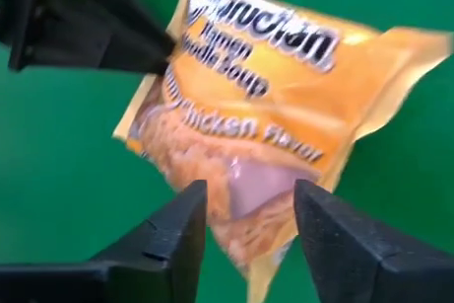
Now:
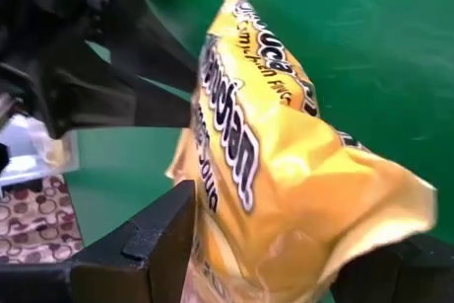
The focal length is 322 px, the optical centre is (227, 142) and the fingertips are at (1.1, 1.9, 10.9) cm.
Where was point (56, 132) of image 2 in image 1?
[18, 65]
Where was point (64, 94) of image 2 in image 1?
[44, 17]
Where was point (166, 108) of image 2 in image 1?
[136, 52]
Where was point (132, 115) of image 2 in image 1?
[100, 56]
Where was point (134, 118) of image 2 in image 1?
[101, 60]
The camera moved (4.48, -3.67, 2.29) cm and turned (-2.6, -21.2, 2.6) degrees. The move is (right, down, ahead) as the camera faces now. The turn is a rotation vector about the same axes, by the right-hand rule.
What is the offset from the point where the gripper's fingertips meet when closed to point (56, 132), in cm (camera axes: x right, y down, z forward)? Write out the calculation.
Same point in image 1: (18, 65)
Lens distortion: small
With the camera's turn undone = (18, 65) rotated by (2.6, 21.2, -2.6) degrees = (156, 68)
Shift in x = 156 - 56 = 100 px
Pixels from centre = 156 - 227 = -71 px
Depth = (focal length · move right - pixels from centre · move ahead) / shift = (322 · 4.48 - (-71) · 2.29) / 100 = (1442.56 - (-162.59)) / 100 = 1605.15 / 100 = 16.1 cm
Right of the camera = (x - centre x) · depth / focal length = (56 - 227) · 16.1 / 322 = -8.6 cm
Down from the camera = (y - centre y) · depth / focal length = (132 - 142) · 16.1 / 322 = -0.5 cm
From the fingertips = (right, down, depth) - fingertips = (-8.6, -0.5, 16.1) - (1.1, 1.9, 10.9) = (-9.7, -2.4, 5.2) cm
Between the fingers? no
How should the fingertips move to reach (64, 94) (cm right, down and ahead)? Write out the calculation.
Same point in image 1: (44, 17)
Lens distortion: small
With the camera's turn undone = (44, 17) rotated by (2.6, 21.2, -2.6) degrees = (173, 22)
Shift in x = 173 - 64 = 109 px
Pixels from centre = 173 - 227 = -54 px
Depth = (focal length · move right - pixels from centre · move ahead) / shift = (322 · 4.48 - (-54) · 2.29) / 109 = (1442.56 - (-123.66)) / 109 = 1566.22 / 109 = 14.4 cm
Right of the camera = (x - centre x) · depth / focal length = (64 - 227) · 14.4 / 322 = -7.3 cm
Down from the camera = (y - centre y) · depth / focal length = (94 - 142) · 14.4 / 322 = -2.1 cm
From the fingertips = (right, down, depth) - fingertips = (-7.3, -2.1, 14.4) - (1.1, 1.9, 10.9) = (-8.4, -4.0, 3.5) cm
Between the fingers? no
